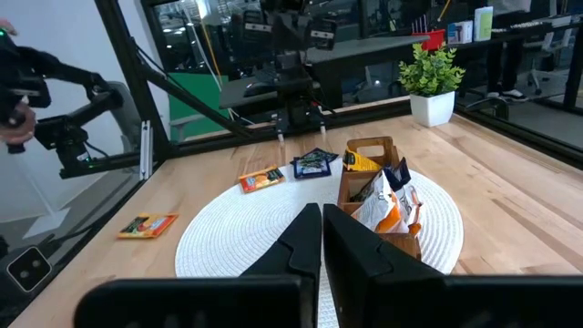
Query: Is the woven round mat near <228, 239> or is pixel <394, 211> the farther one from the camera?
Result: woven round mat near <228, 239>
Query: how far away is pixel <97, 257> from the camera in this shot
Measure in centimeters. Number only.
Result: 41.7
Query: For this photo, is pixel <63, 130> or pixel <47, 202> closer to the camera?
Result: pixel <63, 130>
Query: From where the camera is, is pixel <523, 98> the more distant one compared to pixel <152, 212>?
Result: yes
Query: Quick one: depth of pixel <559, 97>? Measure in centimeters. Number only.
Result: 295.8
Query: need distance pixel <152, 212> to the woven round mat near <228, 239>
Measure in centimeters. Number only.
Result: 19.6
